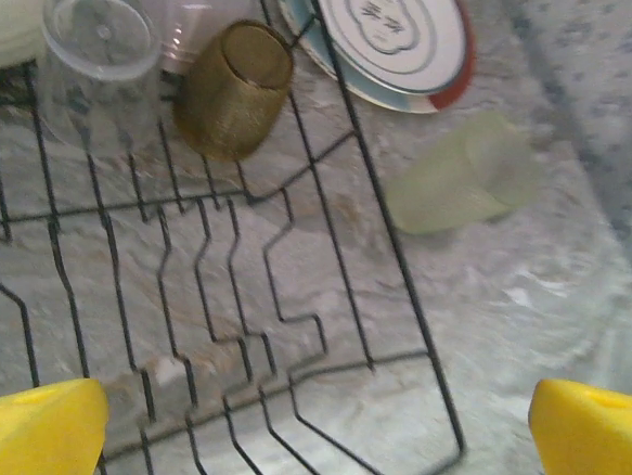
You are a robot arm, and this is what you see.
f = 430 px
Depth of the plate near column 438, row 36 from the viewer? Use a full sentence. The image puts the plate near column 438, row 36 at a depth of 47.1 cm.
Depth of the surface at column 498, row 50 from the viewer? Use a full sentence. The image puts the surface at column 498, row 50 at a depth of 56.9 cm.
Depth of the surface at column 92, row 125 from the viewer? Use a full sentence. The image puts the surface at column 92, row 125 at a depth of 25.2 cm.
Depth of the surface at column 66, row 422 from the viewer? Use a full sentence. The image puts the surface at column 66, row 422 at a depth of 7.9 cm.
Depth of the surface at column 217, row 143 from the viewer? Use a full sentence. The image puts the surface at column 217, row 143 at a depth of 29.2 cm.
